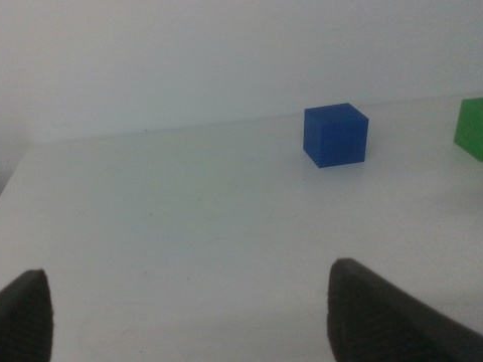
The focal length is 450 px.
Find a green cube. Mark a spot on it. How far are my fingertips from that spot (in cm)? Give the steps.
Where the fingertips would meet: pixel (198, 292), depth ≈ 11.9 cm
Green cube: pixel (481, 128), depth ≈ 47.2 cm
Forward = object depth - fingertip depth = 47.2 - 11.9 = 35.3 cm
Right of the fingertips ≈ 30.4 cm
Down from the fingertips ≈ -8.6 cm
Total distance = √(forward² + right² + down²) = √(35.3² + 30.4² + (-8.6)²) = 47.4 cm
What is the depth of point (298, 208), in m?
0.45
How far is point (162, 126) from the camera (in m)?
0.65
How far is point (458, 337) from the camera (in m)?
0.08
